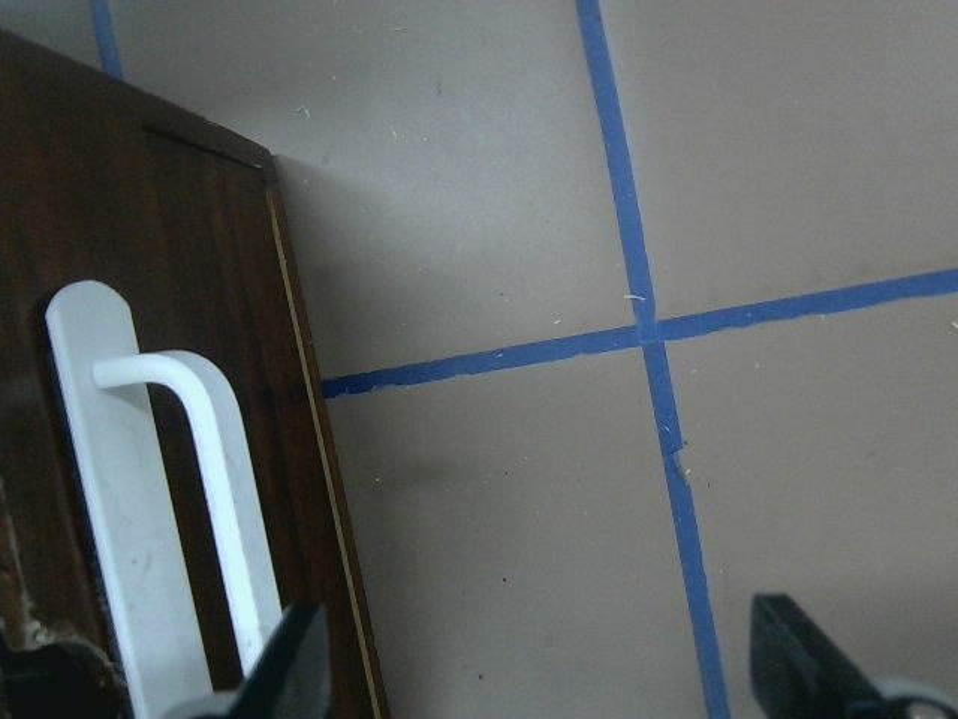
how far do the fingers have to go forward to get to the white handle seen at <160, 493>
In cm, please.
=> 3.7 centimetres in the pointing direction.
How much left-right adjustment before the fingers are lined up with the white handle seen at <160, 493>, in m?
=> 0.103 metres left to line up with the white handle seen at <160, 493>.
